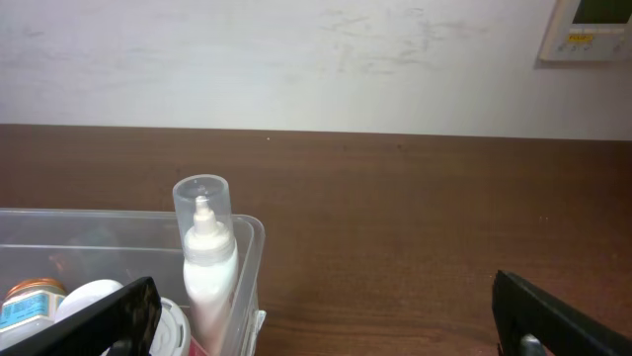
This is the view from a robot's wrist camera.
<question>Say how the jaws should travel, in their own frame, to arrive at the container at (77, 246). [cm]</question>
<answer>left 18.8 cm; down 8.4 cm; forward 13.3 cm</answer>
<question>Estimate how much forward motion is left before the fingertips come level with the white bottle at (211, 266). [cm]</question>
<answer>7.4 cm</answer>
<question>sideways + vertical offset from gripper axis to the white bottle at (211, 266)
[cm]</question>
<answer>left 5.9 cm; down 5.3 cm</answer>
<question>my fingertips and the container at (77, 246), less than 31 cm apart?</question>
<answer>yes</answer>
